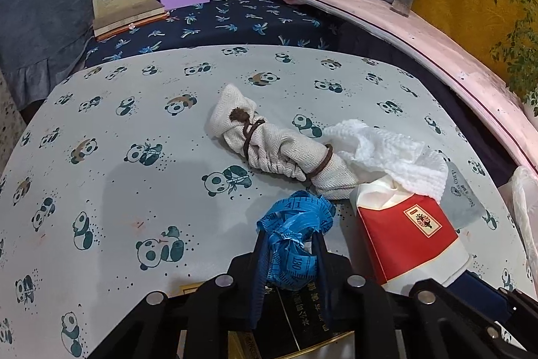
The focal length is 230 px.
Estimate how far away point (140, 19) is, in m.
0.409
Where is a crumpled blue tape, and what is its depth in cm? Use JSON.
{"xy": [294, 233], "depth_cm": 11.3}
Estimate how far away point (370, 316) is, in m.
0.058
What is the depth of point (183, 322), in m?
0.063
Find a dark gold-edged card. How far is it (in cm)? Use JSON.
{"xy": [289, 323], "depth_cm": 10.8}
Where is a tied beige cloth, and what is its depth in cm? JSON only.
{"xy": [278, 145], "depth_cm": 14.9}
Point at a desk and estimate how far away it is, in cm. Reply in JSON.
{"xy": [100, 164], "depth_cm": 15.4}
